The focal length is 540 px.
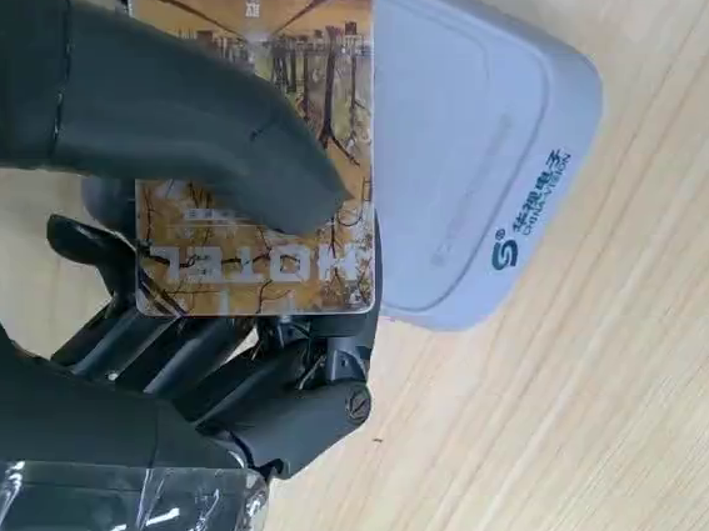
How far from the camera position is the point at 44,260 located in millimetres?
189

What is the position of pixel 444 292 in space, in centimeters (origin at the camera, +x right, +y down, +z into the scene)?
(2.6, 0.8, 16.0)

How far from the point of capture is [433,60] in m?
0.140

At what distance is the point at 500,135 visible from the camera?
145mm

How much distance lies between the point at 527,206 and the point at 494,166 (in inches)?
0.57

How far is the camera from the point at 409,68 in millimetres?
141

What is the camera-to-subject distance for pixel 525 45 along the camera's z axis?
5.46 inches

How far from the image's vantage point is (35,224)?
0.608ft

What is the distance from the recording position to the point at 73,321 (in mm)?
199

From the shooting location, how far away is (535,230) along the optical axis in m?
0.153

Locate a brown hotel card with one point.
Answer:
[258,259]

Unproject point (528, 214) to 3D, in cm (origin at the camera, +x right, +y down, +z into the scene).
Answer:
(4.7, -1.4, 15.1)
